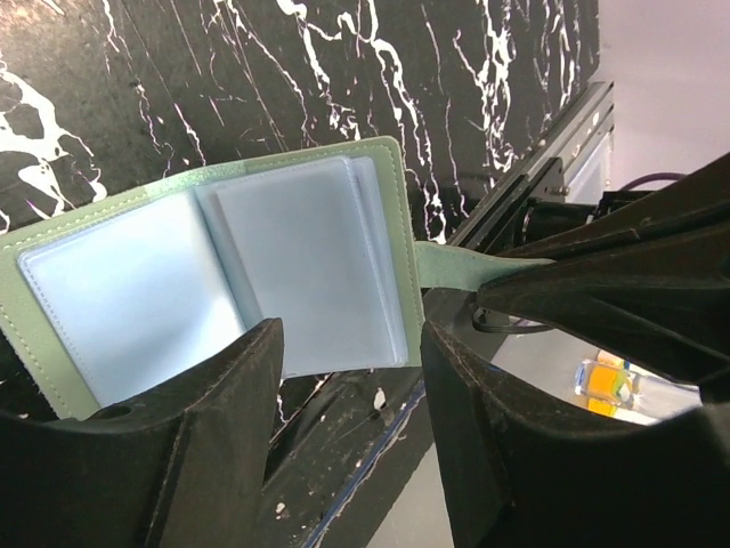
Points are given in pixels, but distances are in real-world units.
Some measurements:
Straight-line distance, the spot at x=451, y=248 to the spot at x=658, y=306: 71 mm.
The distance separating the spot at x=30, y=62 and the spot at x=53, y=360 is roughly 93 mm.
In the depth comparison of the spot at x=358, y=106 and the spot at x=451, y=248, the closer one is the spot at x=451, y=248.
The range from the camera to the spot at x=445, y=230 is 324 mm.
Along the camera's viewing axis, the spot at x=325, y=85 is 220 mm out.
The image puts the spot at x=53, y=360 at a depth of 145 mm.
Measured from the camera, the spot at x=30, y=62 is 134 mm away.
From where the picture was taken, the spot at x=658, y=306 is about 142 mm away.
